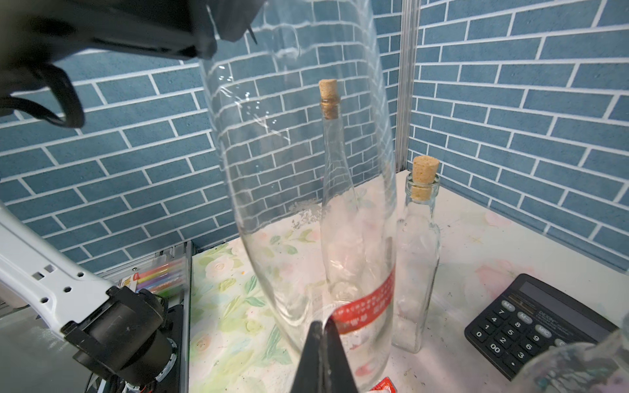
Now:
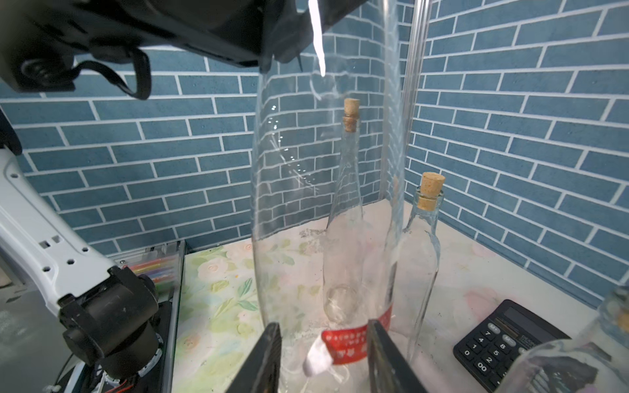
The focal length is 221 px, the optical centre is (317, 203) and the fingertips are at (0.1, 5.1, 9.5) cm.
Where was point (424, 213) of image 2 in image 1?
[418, 202]
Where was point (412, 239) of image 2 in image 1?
[408, 230]
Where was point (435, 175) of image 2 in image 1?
[428, 159]
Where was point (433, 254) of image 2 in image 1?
[433, 241]
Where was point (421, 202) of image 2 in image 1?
[414, 192]
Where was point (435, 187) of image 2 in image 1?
[427, 174]
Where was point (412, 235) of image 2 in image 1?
[407, 226]
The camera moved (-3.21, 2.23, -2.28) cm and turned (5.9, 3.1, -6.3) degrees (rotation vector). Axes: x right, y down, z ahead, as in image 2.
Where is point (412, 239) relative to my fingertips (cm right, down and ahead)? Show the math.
In image 1: (408, 230)
Lens distortion: small
With the camera's turn undone = (408, 230) rotated by (-5.9, -3.1, 6.3) degrees = (391, 262)
Parallax in y = 262 - 239 = 23 px
Pixels from centre = 262 - 203 = 59 px
Depth = (focal length × move down - pixels from centre × move ahead) / parallax = (221 × 2.23 - 59 × (-2.28)) / 23 = (492.83 - (-134.52)) / 23 = 627.35 / 23 = 27.3 cm
Right of the camera ≈ 11.7 cm
Down from the camera ≈ 4.2 cm
From the fingertips = (right, down, depth) - fingertips = (11.7, 4.2, 27.3) - (0.1, 5.1, 9.5) = (11.6, -0.9, 17.8) cm
If I closed now, would that point be between the fingertips? no
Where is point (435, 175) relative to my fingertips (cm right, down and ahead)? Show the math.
In image 1: (428, 159)
Lens distortion: small
With the camera's turn undone = (428, 159) rotated by (-5.9, -3.1, 6.3) degrees = (415, 194)
Parallax in x = 415 - 435 = -20 px
Pixels from centre = 415 - 317 = 98 px
Depth = (focal length × move right - pixels from centre × move ahead) / parallax = (221 × (-3.21) - 98 × (-2.28)) / (-20) = (-709.41 - (-223.44)) / (-20) = -485.97 / (-20) = 24.3 cm
Right of the camera ≈ 13.0 cm
Down from the camera ≈ -2.9 cm
From the fingertips = (right, down, depth) - fingertips = (13.0, -2.9, 24.3) - (0.1, 5.1, 9.5) = (12.9, -8.0, 14.8) cm
If I closed now, would that point be between the fingertips? no
